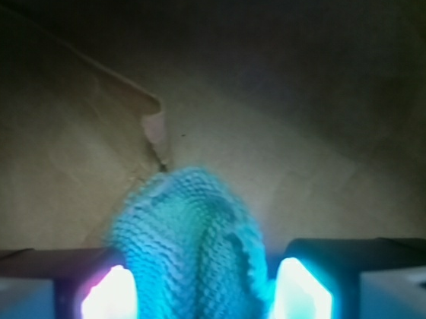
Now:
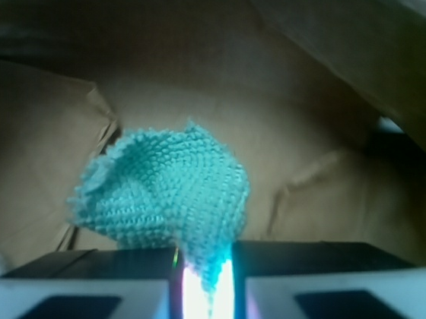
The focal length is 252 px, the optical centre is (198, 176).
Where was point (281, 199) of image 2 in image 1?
out of view
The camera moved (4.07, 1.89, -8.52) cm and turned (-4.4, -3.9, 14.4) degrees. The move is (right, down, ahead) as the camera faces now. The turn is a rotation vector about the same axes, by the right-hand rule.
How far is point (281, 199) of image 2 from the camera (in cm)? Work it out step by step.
Same point in image 1: out of view, so can't triangulate
Depth ≈ 13.7 cm
